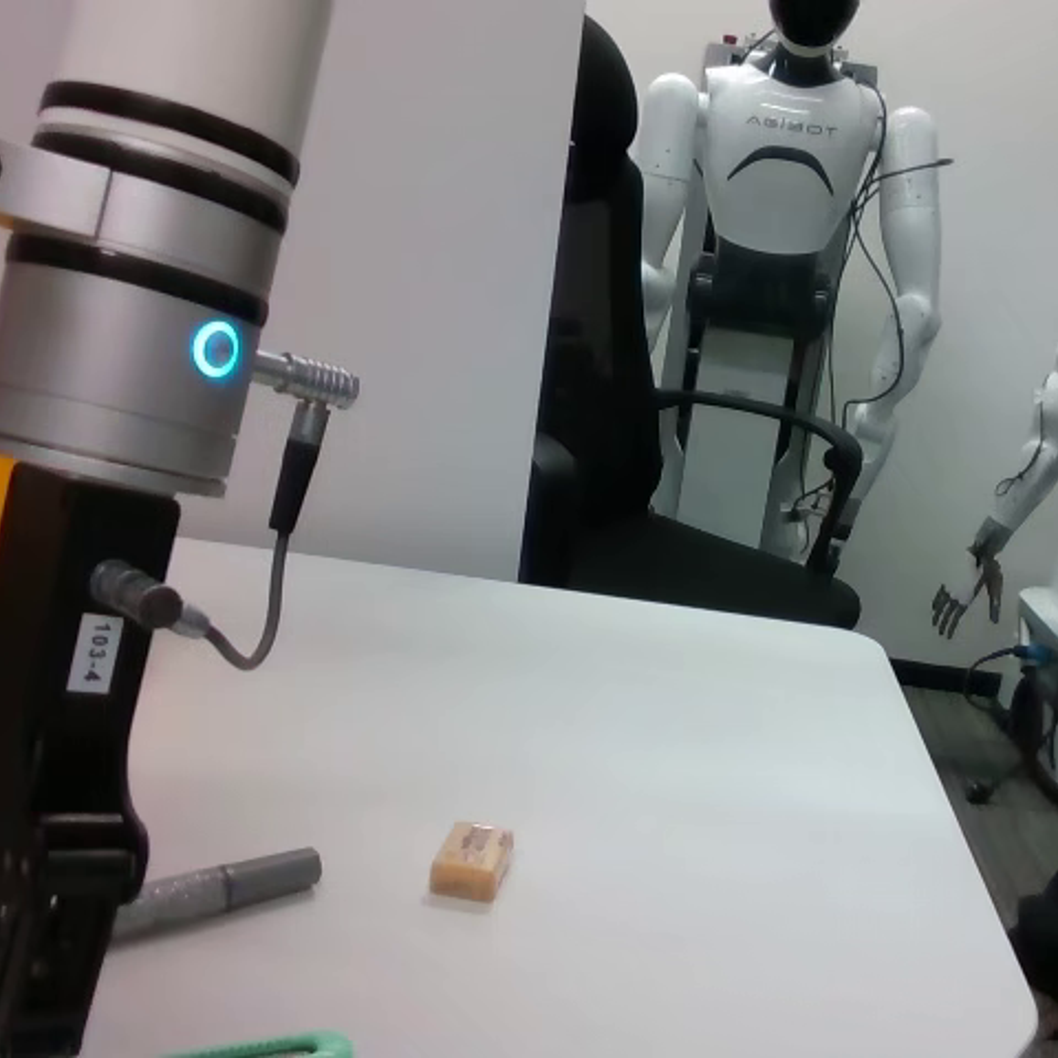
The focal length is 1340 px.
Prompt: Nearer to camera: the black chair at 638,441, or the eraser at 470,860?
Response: The eraser

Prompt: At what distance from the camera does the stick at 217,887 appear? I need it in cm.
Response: 42.5 centimeters

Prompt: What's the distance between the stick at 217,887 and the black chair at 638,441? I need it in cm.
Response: 166.6 centimeters

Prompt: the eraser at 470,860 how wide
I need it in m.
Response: 0.024 meters

